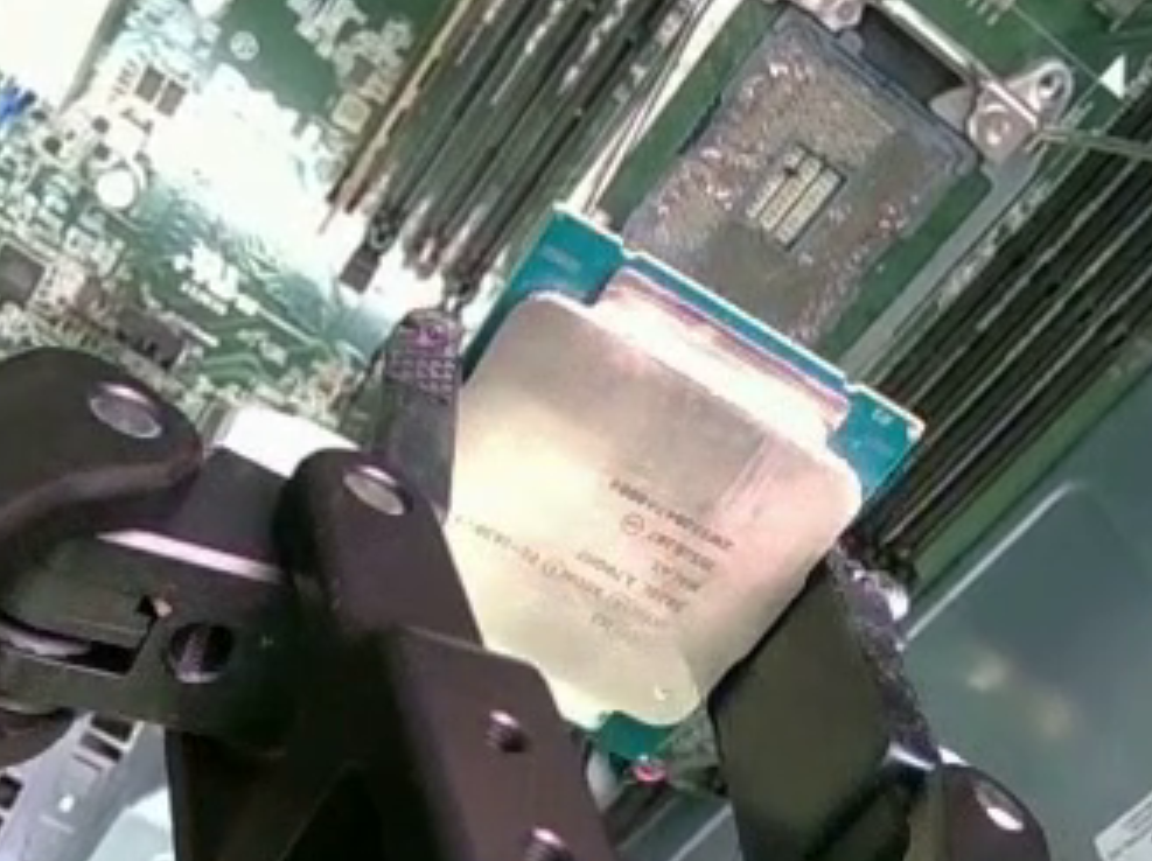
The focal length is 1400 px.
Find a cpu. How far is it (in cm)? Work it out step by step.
Position in the image: (653, 505)
Opposite edges: (459, 386), (789, 597)
Apparent size = √((789 − 459)² + (597 − 386)²) = 392 px
Physical size ≈ 4.2 cm
Depth = focal length × physical size / apparent size = 1400 × 4.2 / 392 = 15.0 cm
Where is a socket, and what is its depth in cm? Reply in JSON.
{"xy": [845, 138], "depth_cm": 28.4}
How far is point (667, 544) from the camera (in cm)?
14.6
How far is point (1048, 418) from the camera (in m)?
0.314
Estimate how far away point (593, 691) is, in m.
0.156
